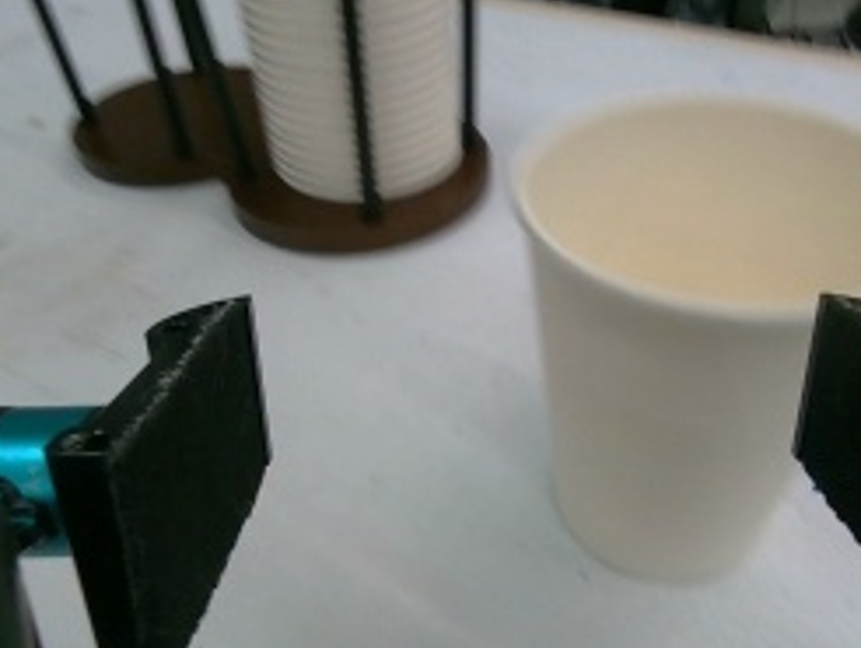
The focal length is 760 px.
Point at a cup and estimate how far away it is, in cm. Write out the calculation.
Location: (712, 208)
Endpoints: (714, 99), (769, 519)
Apparent size = sqrt((769 - 714)^2 + (519 - 99)^2) = 424 px
True size: about 9.3 cm
Distance = focal length * true size / apparent size = 760 * 9.3 / 424 = 16.7 cm
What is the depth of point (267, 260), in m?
0.282
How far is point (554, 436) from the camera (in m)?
0.178
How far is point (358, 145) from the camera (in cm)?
25.8
